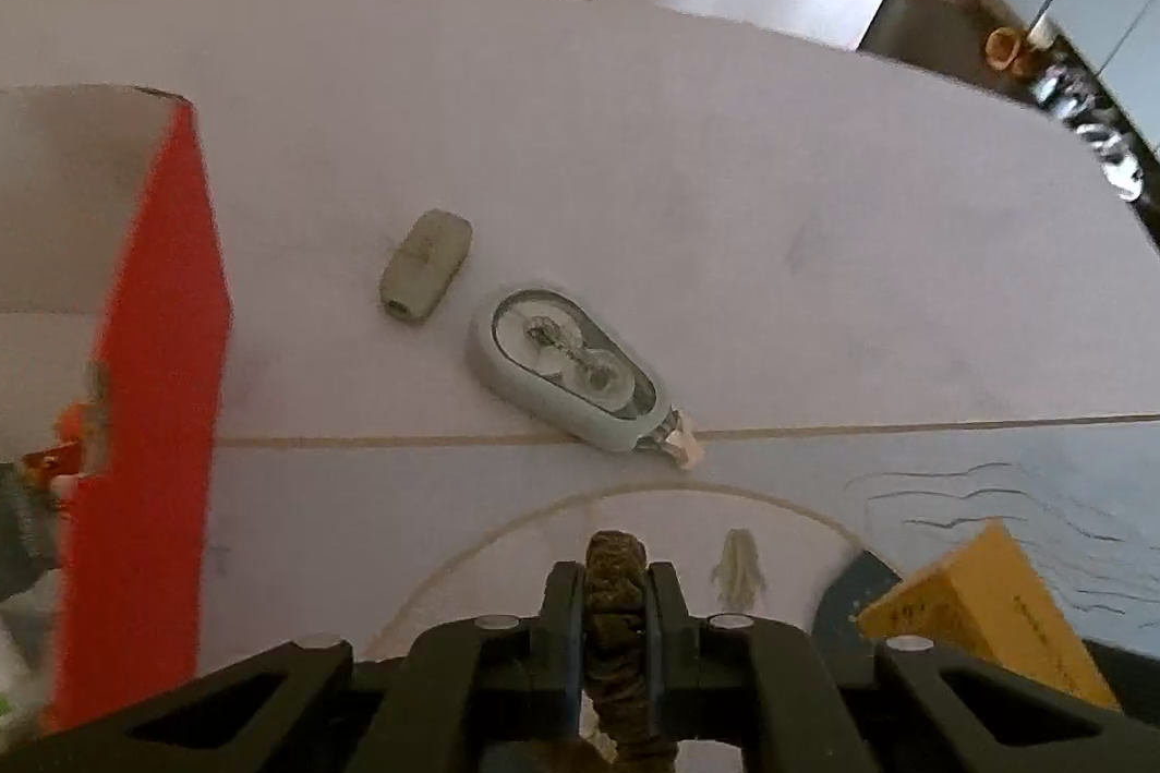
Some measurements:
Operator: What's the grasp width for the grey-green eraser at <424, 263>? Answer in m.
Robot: 0.03 m.
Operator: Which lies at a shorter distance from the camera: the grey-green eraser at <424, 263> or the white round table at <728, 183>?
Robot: The grey-green eraser.
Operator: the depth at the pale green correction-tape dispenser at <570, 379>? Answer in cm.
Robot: 30 cm.
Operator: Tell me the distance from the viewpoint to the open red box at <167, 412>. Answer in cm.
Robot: 21 cm.
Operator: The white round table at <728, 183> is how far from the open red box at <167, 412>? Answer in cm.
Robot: 29 cm.
